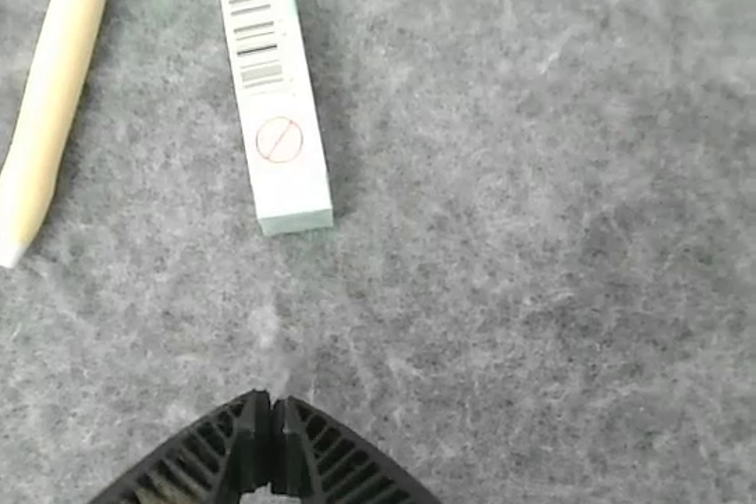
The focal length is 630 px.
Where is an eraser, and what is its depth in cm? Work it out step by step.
Location: (272, 107)
Endpoints: (238, 107), (312, 94)
Span in the image = √((312 - 238)² + (107 - 94)²) = 75 px
Physical span ≈ 1.6 cm
Distance from the camera = focal length × physical span / span in the image = 630 × 1.6 / 75 = 13.4 cm
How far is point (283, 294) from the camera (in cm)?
14.1
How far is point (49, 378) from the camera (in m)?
0.139
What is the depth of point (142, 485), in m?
0.101
